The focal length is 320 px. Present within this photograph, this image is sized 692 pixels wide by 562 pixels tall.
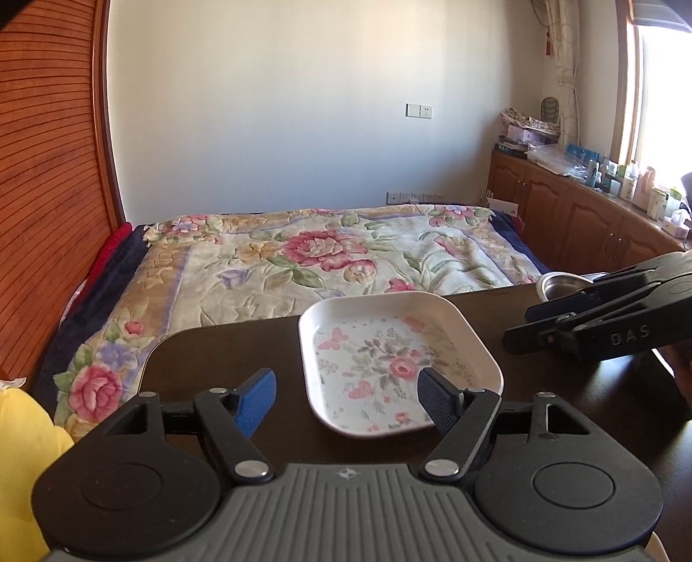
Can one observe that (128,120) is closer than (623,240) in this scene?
No

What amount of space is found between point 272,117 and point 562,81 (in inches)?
71.74

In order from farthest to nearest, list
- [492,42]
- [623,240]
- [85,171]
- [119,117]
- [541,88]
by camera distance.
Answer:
[541,88] > [492,42] > [119,117] > [623,240] > [85,171]

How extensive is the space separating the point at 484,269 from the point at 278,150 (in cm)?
137.4

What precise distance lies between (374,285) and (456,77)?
167.9 centimetres

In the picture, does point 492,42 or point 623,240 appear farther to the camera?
point 492,42

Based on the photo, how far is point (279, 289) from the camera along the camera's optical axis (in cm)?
81.1

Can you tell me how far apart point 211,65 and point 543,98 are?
221.7 cm

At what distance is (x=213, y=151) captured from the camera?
5.316ft

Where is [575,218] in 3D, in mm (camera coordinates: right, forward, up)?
(1167, 1325, 434)

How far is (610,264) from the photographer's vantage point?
1.14 metres

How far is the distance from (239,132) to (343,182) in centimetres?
70.6

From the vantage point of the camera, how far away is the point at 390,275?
0.89 meters

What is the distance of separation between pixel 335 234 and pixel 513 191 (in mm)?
1387

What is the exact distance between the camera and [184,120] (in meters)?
1.47

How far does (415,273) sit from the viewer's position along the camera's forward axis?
3.002ft

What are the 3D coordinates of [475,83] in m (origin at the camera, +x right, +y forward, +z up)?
(0.815, 1.623, 1.421)

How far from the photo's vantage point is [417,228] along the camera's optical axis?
3.824 feet

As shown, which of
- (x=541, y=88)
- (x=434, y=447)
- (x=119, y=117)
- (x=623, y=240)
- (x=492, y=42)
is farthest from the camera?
(x=541, y=88)

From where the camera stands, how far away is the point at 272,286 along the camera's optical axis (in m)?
0.82

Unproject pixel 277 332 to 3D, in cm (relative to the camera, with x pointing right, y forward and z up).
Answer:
(-6.6, 28.8, -2.7)

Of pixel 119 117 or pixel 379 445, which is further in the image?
pixel 119 117

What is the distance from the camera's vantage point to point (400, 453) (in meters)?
0.19
